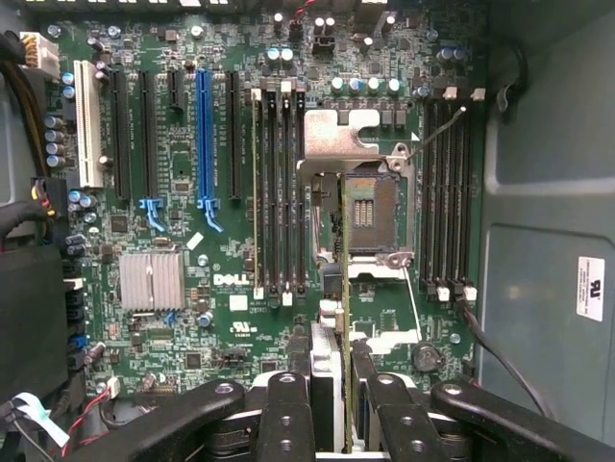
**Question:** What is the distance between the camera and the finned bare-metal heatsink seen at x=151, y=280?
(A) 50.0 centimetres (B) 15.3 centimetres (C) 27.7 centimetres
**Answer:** C

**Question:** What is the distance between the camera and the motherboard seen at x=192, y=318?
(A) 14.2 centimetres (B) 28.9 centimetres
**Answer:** B

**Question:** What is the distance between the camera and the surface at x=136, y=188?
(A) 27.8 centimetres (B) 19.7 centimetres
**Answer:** A

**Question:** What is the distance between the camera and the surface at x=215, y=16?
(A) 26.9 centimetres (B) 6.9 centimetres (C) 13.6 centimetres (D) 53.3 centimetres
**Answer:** A

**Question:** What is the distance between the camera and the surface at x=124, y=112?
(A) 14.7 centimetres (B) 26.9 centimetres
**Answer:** B

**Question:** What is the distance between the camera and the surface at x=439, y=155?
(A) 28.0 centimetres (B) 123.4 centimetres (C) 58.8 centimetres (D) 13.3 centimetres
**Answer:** A

